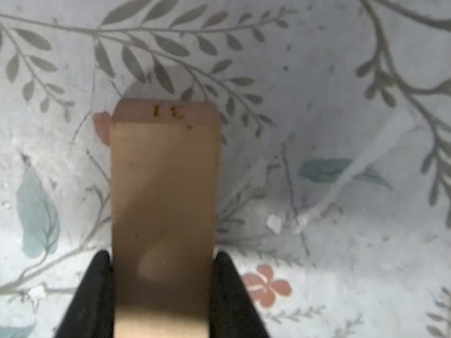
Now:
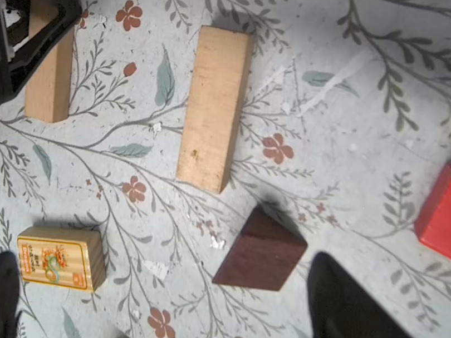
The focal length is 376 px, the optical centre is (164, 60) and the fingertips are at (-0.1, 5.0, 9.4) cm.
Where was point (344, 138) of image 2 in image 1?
[370, 253]
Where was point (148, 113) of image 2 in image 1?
[15, 273]
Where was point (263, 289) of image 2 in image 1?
out of view
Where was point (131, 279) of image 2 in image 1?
out of view
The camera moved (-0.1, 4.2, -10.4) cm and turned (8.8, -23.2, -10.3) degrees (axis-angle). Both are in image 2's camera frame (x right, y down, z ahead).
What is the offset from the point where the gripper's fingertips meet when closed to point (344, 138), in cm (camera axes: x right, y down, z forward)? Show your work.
Match in image 1: (370, 253)
Lens distortion: small
Corrected for the turn = (370, 253) rotated by (-8.8, 23.2, 10.3) degrees = (623, 515)
Shift in y = 515 - 138 = 377 px
Pixels from centre = 515 - 60 = 455 px
Depth = (focal length * move down - pixels from centre * move ahead) / shift = (376 * 4.2 - 455 * (-10.4)) / 377 = (1579.2 - (-4732)) / 377 = 6311.2 / 377 = 16.7 cm
Right of the camera: about 8.0 cm
Down from the camera: about 3.3 cm
Offset = (right, down, depth) - fingertips = (8.0, 3.3, 16.7) - (-0.1, 5.0, 9.4) = (8.1, -1.7, 7.3) cm
Would the fingertips close on that exact spot? no
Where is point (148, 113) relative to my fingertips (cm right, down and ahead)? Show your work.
Match in image 1: (15, 273)
Lens distortion: small
Corrected for the turn = (15, 273) rotated by (-8.8, 23.2, 10.3) degrees = (128, 314)
Shift in y = 314 - 113 = 201 px
Pixels from centre = 314 - 60 = 254 px
Depth = (focal length * move down - pixels from centre * move ahead) / shift = (376 * 4.2 - 254 * (-10.4)) / 201 = (1579.2 - (-2641.6)) / 201 = 4220.8 / 201 = 21.0 cm
Right of the camera: about -0.9 cm
Down from the camera: about 2.8 cm
Offset = (right, down, depth) - fingertips = (-0.9, 2.8, 21.0) - (-0.1, 5.0, 9.4) = (-0.8, -2.2, 11.6) cm
Would the fingertips close on that exact spot? no
